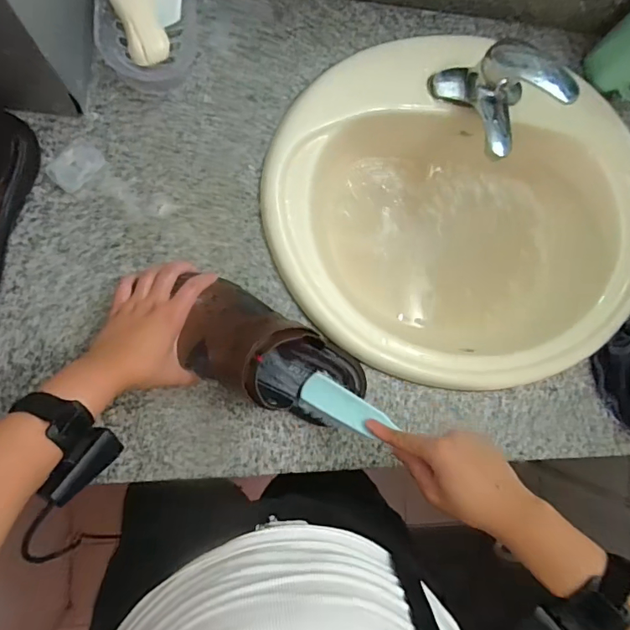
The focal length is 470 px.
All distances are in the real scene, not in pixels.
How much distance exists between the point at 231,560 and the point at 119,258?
34.7cm

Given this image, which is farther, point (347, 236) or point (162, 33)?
point (347, 236)

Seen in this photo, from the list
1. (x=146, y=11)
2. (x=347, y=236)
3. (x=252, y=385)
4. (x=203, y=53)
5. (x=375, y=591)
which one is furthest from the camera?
(x=347, y=236)

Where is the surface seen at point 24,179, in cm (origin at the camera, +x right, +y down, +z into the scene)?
(-31.5, -14.7, 50.9)

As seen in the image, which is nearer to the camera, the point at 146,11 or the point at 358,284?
the point at 146,11

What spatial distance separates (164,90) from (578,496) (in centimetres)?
119.4

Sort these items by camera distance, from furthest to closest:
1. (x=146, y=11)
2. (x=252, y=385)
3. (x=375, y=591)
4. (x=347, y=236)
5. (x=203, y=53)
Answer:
(x=347, y=236) → (x=203, y=53) → (x=146, y=11) → (x=252, y=385) → (x=375, y=591)

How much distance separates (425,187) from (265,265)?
28.3cm

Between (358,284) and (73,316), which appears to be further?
(358,284)

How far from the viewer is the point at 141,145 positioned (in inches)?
21.42

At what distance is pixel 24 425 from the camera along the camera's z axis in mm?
343

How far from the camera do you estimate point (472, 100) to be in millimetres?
580

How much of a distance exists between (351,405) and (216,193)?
0.295 metres

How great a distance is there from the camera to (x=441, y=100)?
1.962 feet

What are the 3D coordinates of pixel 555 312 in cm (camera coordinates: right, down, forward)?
(33.2, -0.4, 64.8)

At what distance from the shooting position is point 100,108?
536 mm

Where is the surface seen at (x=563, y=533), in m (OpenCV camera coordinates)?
(0.209, 0.183, 0.394)

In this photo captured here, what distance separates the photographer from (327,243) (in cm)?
65.8

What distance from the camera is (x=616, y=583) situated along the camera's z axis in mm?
367

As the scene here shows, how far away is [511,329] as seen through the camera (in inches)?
25.63

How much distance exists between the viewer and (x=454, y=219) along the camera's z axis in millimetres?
690

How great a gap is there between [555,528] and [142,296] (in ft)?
1.445

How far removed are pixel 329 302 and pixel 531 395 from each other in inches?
11.54
